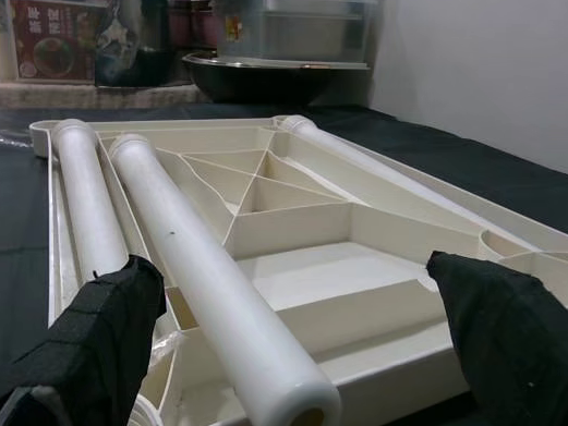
real distance the point at (363,48) to the point at (386,257): 29.7 inches
camera range to the point at (541,361): 2.7 inches
the point at (181,85) observed depth: 47.3 inches
the point at (68,141) depth (from camera): 17.7 inches
distance between the point at (181,85) and the point at (323,154): 31.8 inches
